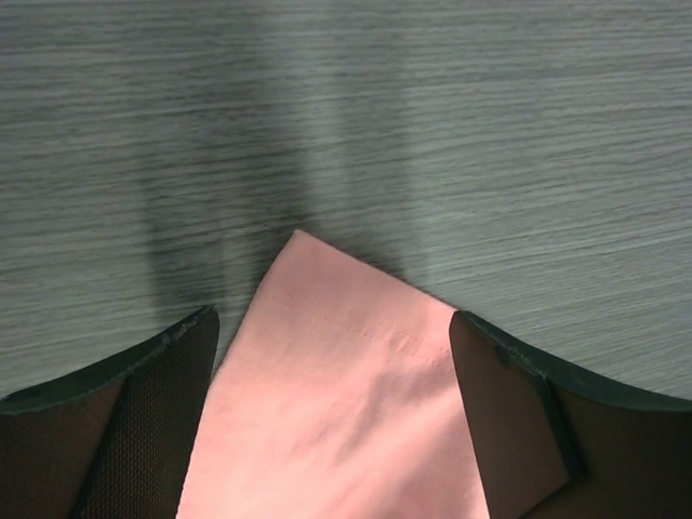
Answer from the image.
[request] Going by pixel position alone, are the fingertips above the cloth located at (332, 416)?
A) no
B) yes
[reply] B)
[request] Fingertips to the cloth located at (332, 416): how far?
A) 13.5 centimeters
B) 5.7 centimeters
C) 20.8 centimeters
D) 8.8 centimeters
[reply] B)
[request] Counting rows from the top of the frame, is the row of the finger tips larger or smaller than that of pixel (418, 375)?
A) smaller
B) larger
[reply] A)
